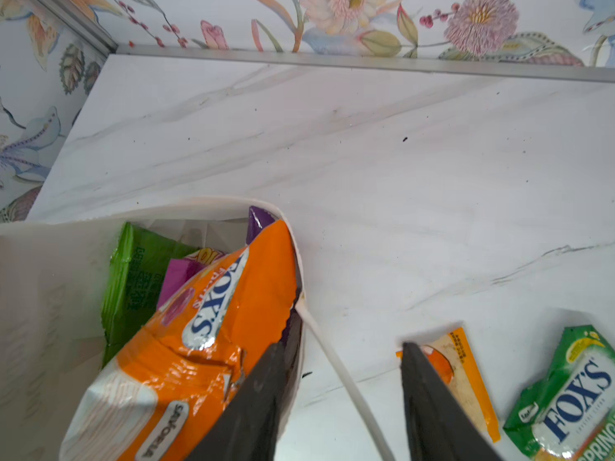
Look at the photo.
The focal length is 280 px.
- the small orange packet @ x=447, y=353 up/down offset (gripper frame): Down by 179 mm
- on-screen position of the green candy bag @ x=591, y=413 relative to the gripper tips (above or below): Below
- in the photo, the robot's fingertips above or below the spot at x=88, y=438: Above
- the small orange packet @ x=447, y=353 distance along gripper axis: 130 mm
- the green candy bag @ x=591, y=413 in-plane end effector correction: Right by 228 mm, down by 186 mm
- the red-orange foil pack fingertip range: 83 mm
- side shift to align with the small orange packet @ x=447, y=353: Right by 116 mm
